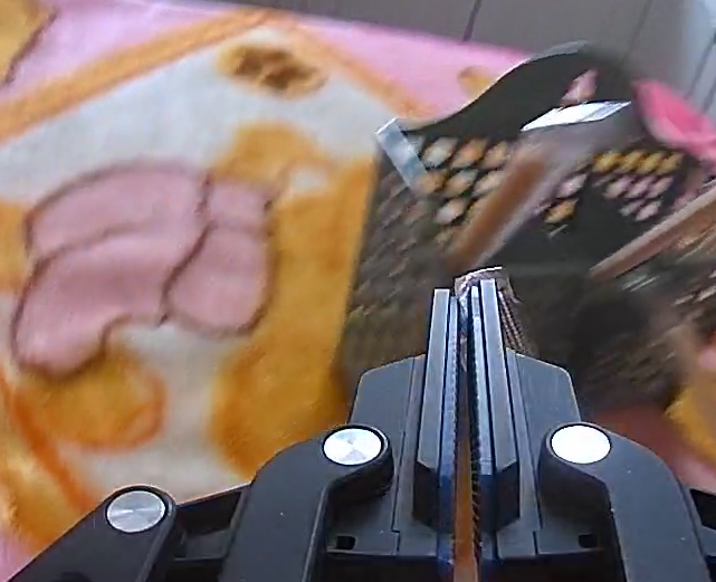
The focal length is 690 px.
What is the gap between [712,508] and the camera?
0.241ft

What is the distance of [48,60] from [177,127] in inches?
5.34

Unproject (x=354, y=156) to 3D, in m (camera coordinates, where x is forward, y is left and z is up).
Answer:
(0.470, 0.003, 0.092)

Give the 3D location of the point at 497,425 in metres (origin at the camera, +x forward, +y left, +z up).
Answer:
(0.088, -0.018, -0.018)

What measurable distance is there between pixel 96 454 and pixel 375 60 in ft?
1.49

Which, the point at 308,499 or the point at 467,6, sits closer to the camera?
the point at 308,499

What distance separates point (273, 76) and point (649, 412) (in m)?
0.38

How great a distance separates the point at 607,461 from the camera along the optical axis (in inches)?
3.04

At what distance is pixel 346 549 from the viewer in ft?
0.25

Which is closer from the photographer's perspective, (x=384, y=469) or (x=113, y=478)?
(x=384, y=469)

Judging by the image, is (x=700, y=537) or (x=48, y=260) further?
(x=48, y=260)

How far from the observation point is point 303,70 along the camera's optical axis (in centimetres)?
55.3

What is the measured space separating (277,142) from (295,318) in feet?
0.54

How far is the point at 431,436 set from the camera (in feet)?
0.28

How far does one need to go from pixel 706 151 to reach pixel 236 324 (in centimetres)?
53.1

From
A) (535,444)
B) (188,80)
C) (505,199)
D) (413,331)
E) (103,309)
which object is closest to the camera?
(535,444)

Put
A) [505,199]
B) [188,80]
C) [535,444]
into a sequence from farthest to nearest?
[188,80] > [505,199] > [535,444]

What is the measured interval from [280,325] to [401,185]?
4.89 inches

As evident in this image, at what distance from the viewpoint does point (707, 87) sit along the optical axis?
1198 mm

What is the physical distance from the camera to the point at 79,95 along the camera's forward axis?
449 mm

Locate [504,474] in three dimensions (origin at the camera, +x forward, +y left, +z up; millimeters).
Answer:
(81, -17, -23)

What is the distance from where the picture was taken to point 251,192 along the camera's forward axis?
41.5 centimetres

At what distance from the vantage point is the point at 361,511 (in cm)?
7.9
